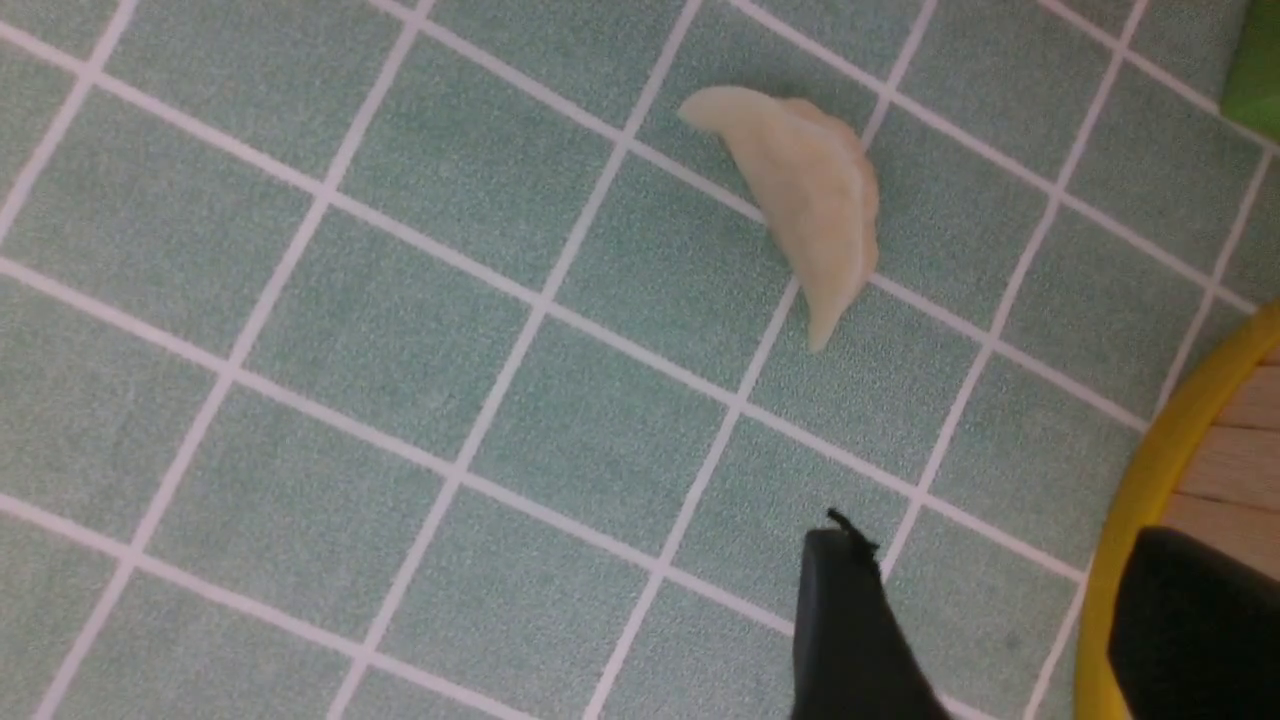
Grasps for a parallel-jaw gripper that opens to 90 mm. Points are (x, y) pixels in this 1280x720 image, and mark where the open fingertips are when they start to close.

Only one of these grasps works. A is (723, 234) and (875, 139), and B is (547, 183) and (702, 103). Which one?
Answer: A

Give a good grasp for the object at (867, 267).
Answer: [[721, 245], [882, 140]]

